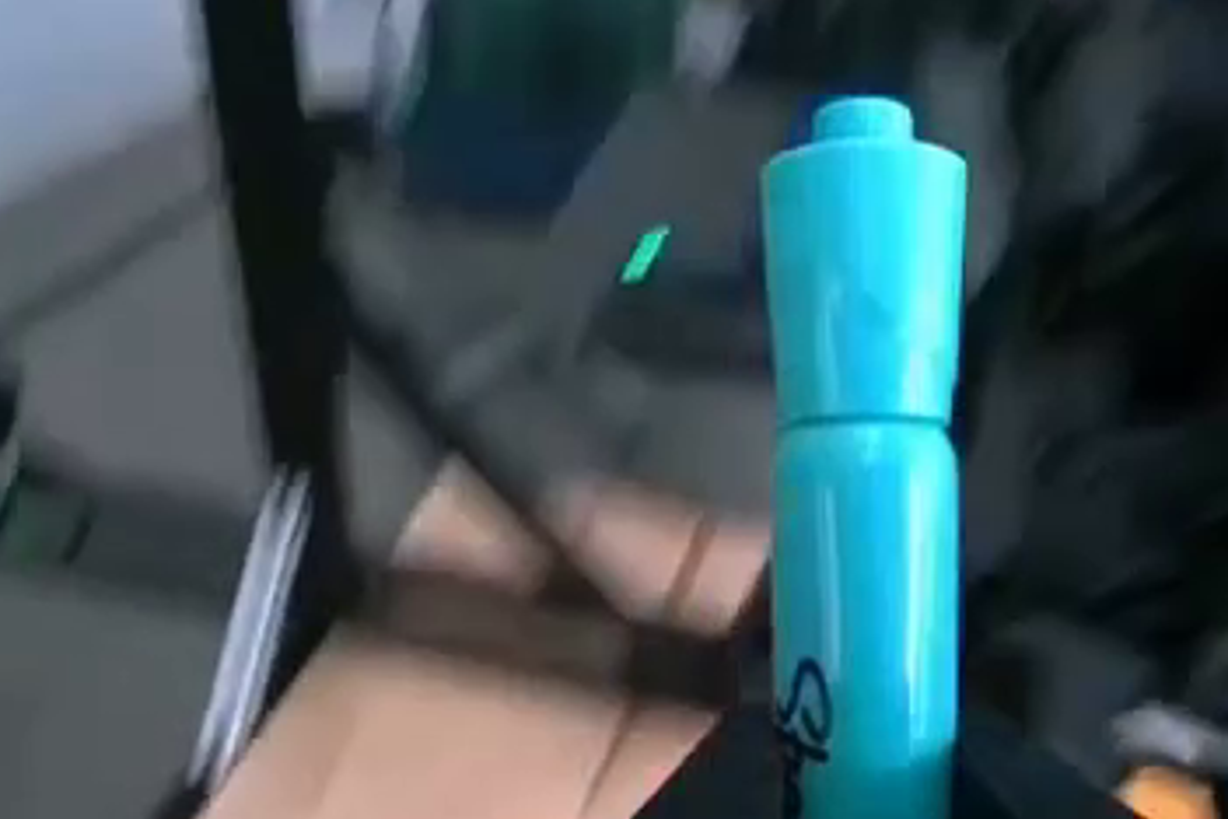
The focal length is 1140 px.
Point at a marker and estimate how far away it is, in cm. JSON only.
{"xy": [865, 421], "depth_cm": 9.3}
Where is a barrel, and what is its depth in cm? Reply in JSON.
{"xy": [855, 729], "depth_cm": 9.3}
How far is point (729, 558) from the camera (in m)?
0.792
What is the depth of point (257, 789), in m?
0.604
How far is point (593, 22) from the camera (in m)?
2.326
